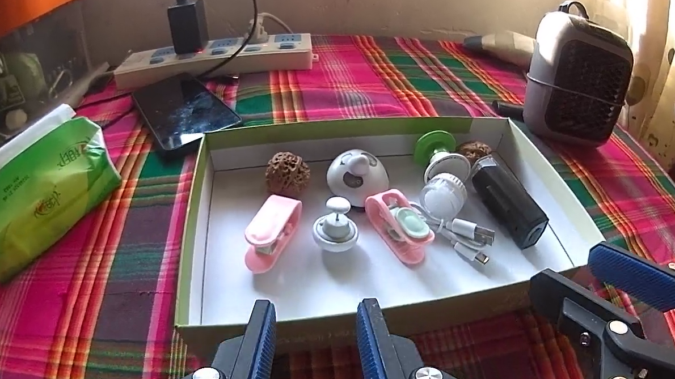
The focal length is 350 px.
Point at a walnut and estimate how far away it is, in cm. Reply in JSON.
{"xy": [287, 173], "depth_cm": 21.3}
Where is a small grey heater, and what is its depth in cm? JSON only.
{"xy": [577, 85], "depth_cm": 24.1}
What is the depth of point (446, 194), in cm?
20.2
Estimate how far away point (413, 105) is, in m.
0.328
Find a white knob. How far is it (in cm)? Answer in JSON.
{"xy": [336, 230], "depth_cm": 18.9}
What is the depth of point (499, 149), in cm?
26.6
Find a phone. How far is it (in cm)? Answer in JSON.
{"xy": [185, 111], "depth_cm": 30.2}
